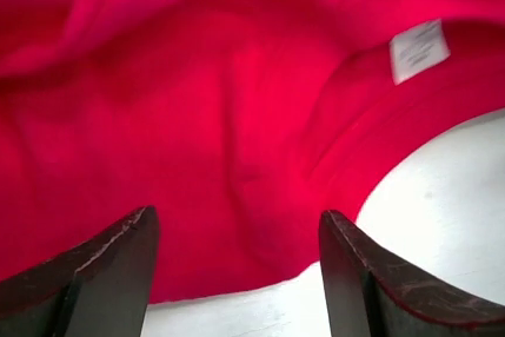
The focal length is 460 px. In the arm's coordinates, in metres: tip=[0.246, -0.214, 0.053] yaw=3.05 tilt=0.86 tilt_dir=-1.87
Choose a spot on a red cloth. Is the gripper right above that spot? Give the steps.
Red cloth: at (25, 118)
Going straight down, the gripper lands at: (220, 204)
Error right in the picture ≈ -0.071 m
Error up in the picture ≈ 0.034 m
Picture right, in the arm's axes = (cos(yaw), sin(yaw)) = (cos(3.05), sin(3.05)) = (-0.996, 0.091)
Picture up, in the arm's axes = (-sin(yaw), cos(yaw)) = (-0.091, -0.996)
Move = error right × picture right + error up × picture up = -0.071 × (-0.996, 0.091) + 0.034 × (-0.091, -0.996) = (0.068, -0.040) m
Target = tip + move = (0.246, -0.214) + (0.068, -0.040) = (0.314, -0.254) m
Distance to move = √(0.068² + (-0.040)²) = 0.079 m
Lined up (within 0.02 m)? 0.079 ≥ 0.02, so no
